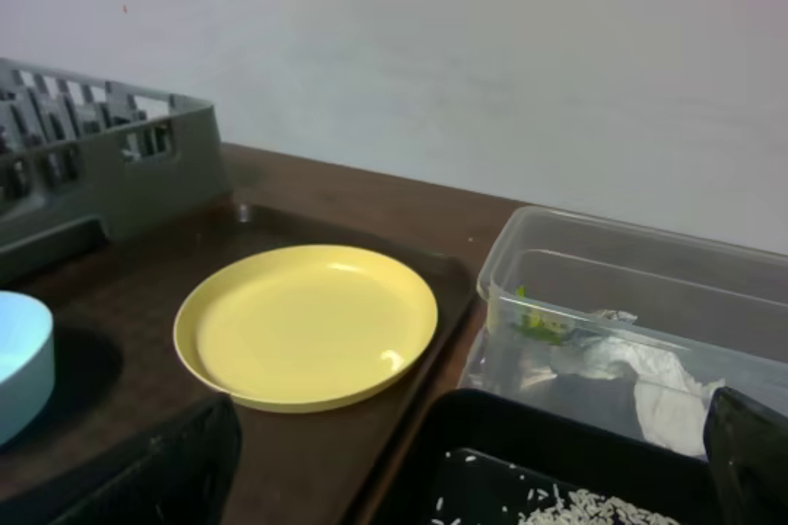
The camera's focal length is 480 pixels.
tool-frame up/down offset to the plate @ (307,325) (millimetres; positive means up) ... -125
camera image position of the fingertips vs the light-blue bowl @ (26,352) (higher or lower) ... lower
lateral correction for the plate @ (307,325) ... left
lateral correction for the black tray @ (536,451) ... right
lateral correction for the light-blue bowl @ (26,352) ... left
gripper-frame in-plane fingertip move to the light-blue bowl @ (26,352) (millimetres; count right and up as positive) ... [-248, -86]
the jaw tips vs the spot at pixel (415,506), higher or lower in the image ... higher
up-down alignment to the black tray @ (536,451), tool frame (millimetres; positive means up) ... -141
